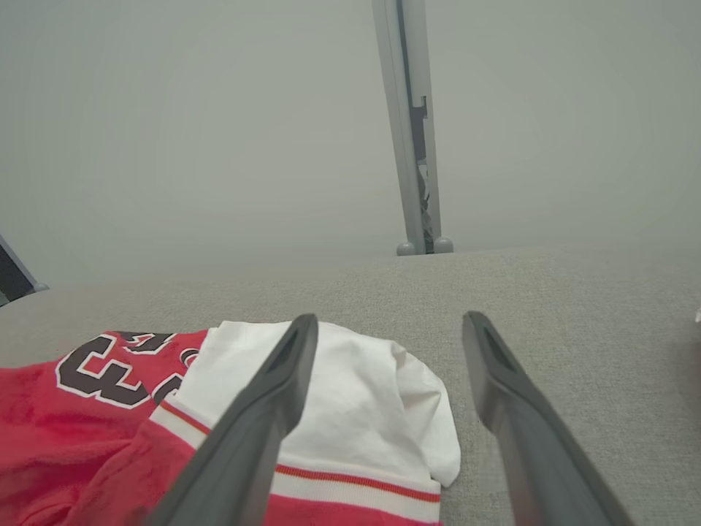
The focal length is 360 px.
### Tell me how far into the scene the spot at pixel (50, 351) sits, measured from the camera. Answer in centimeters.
Depth: 40.5 centimeters.

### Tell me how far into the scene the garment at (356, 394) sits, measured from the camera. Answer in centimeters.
Depth: 16.2 centimeters.

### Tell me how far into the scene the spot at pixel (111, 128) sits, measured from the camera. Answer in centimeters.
Depth: 73.2 centimeters.

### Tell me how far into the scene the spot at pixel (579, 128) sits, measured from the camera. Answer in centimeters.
Depth: 57.4 centimeters.

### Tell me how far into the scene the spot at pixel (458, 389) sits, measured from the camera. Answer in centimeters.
Depth: 23.6 centimeters.

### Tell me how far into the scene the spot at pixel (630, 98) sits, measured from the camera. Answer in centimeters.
Depth: 53.7 centimeters.

